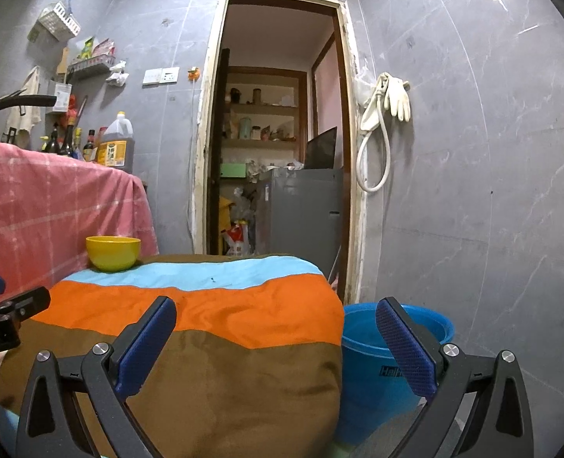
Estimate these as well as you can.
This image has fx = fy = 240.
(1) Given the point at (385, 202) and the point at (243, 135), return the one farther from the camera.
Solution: Between the point at (385, 202) and the point at (243, 135), the object deeper in the scene is the point at (243, 135).
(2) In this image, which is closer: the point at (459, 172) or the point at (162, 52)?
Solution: In the depth comparison of the point at (459, 172) and the point at (162, 52), the closer one is the point at (459, 172).
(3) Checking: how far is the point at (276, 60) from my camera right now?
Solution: The point at (276, 60) is at a depth of 204 centimeters.
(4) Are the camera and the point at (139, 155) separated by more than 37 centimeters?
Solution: yes
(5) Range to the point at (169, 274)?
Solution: The distance between the camera and the point at (169, 274) comes out to 43 centimeters.
